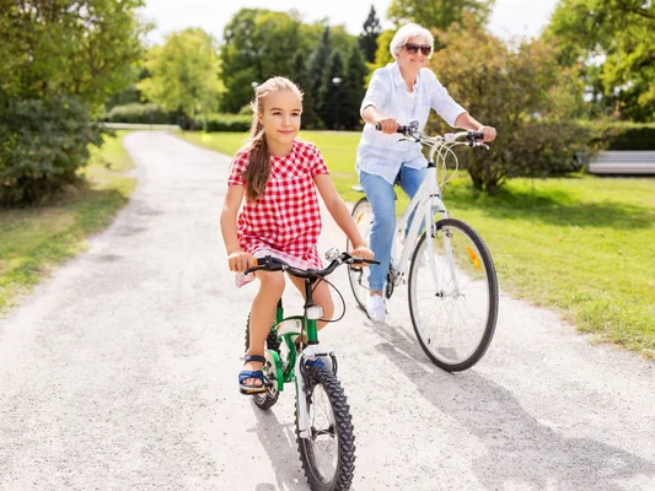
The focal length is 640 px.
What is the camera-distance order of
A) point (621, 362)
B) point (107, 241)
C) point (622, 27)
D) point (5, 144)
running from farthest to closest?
point (622, 27)
point (5, 144)
point (107, 241)
point (621, 362)

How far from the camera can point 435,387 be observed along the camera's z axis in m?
3.82

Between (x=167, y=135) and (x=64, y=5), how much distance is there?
3195cm

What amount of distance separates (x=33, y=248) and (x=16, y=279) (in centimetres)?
151

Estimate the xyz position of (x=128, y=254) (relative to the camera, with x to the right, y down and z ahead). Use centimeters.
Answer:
(-232, 11, 746)

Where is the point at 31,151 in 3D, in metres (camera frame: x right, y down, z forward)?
(-4.79, -1.52, 10.31)

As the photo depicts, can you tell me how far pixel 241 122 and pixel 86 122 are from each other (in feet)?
152

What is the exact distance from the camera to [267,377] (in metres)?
3.21

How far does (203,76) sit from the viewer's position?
5193cm

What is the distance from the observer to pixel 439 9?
39361 millimetres

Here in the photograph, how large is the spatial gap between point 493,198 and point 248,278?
33.2 feet

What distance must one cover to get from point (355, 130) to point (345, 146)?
32.2 meters

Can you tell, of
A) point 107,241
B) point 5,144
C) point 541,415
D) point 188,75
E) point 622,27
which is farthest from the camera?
point 188,75

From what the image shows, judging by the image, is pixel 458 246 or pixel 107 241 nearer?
pixel 458 246

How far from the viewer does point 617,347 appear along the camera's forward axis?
4439 millimetres

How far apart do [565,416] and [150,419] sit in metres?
2.22

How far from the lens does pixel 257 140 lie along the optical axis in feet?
9.70

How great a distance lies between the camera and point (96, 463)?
2996 millimetres

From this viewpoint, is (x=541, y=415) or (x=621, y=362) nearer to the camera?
(x=541, y=415)

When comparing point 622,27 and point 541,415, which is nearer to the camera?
point 541,415

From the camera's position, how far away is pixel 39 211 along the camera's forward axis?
10808 mm

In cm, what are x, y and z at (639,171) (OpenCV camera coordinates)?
(883, -210, 1847)

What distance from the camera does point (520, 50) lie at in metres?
11.7
